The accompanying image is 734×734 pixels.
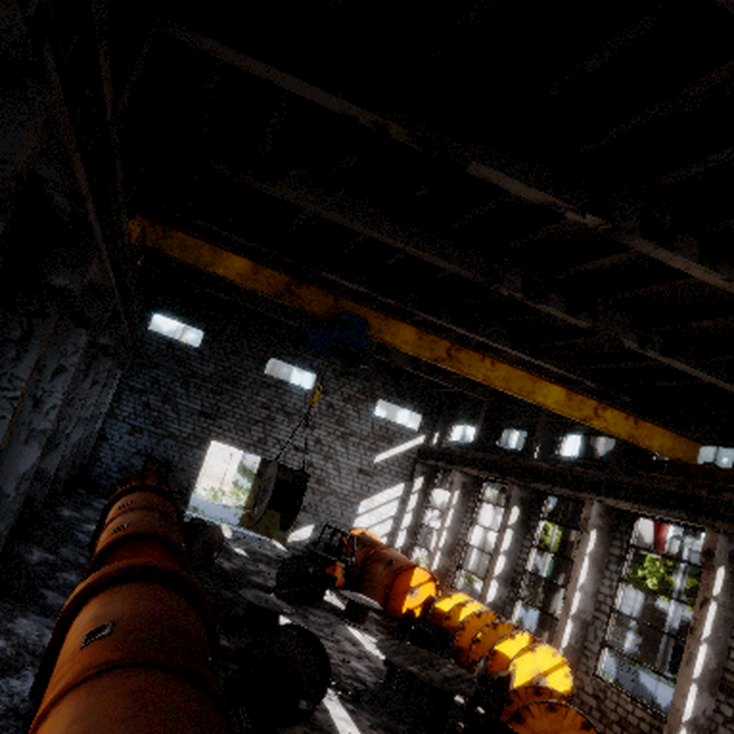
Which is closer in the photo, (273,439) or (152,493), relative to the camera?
(152,493)

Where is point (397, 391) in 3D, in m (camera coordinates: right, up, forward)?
(1.49, -1.36, 34.21)

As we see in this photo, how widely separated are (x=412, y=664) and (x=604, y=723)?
1403 centimetres

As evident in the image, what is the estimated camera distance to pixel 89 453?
92.0ft

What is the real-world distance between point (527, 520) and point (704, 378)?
33.1 ft

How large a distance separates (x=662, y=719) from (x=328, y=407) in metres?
19.2

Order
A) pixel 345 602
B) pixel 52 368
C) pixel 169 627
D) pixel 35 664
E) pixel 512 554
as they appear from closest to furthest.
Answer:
pixel 169 627 < pixel 35 664 < pixel 52 368 < pixel 345 602 < pixel 512 554

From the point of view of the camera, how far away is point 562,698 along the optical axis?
13.5 m

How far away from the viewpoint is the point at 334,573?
2469 cm

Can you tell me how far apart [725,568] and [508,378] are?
7.07 m

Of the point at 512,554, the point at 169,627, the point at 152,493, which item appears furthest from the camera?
the point at 512,554

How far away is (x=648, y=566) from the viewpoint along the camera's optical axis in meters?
67.9

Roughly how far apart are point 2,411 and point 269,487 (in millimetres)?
7562

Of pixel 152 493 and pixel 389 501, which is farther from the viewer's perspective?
pixel 389 501

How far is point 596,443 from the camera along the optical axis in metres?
25.7

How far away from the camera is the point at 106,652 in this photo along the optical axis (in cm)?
633

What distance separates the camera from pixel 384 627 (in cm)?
2232

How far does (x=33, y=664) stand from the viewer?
932 cm

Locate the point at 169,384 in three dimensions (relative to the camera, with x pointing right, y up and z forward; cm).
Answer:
(-1004, -90, 2993)

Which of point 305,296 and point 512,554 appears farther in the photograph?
point 512,554

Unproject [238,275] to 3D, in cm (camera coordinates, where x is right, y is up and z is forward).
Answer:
(-319, 226, 1473)

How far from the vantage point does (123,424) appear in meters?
29.0

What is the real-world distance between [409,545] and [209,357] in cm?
1448
